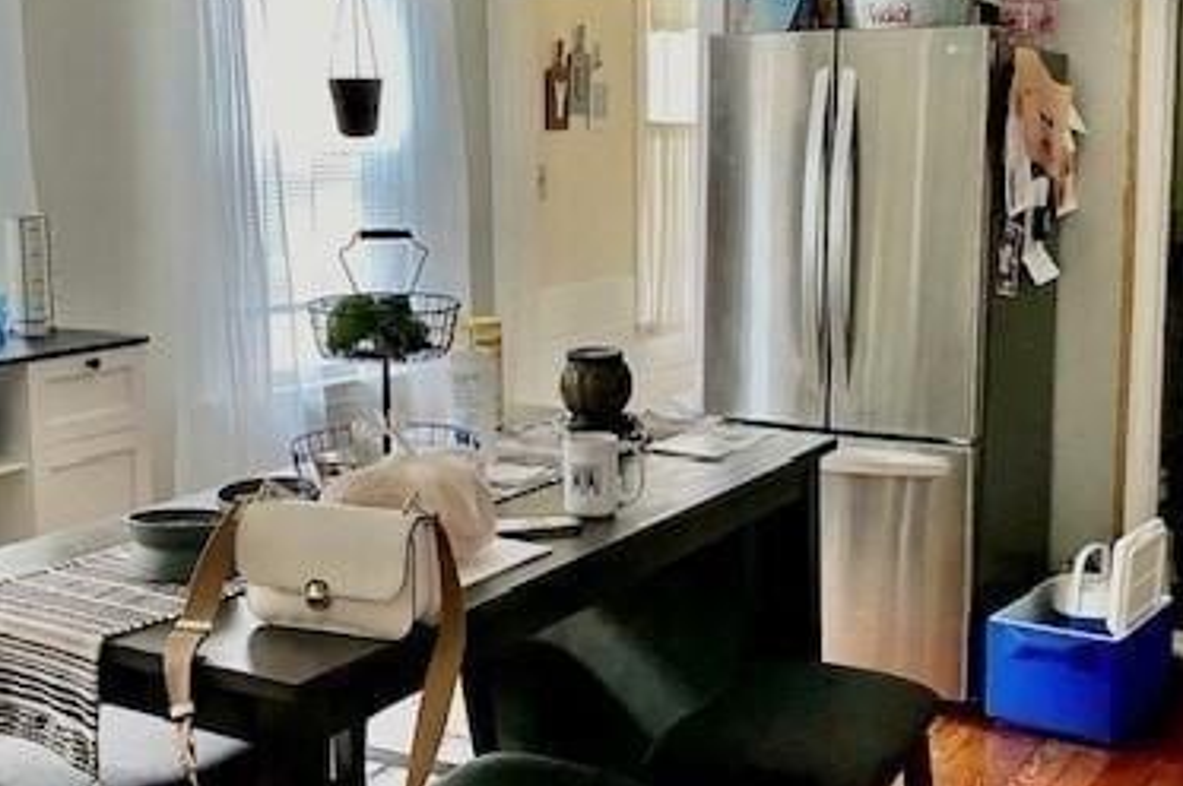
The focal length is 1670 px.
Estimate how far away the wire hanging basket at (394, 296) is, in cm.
270.7
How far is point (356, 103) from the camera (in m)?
4.199
